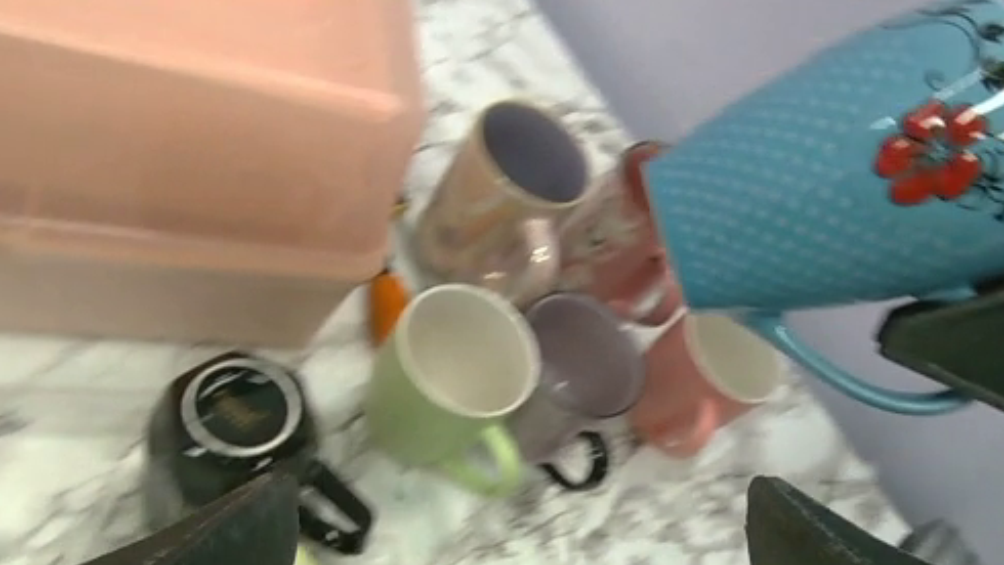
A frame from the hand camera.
- Does the light green mug at pixel (457, 363) measure less than 20 cm in width?
- Yes.
- The pink mug at pixel (712, 371): which way does the light green mug at pixel (457, 363) have to move to get there, right or left?
- Right.
- In the wrist camera's frame, what's the left/right, up/down and forward/back translation from the purple-lined mug at pixel (589, 383) to the pink mug at pixel (712, 371)? In centimeters, please. No need to be exact.
- 9 cm to the right, 1 cm up, 3 cm forward.
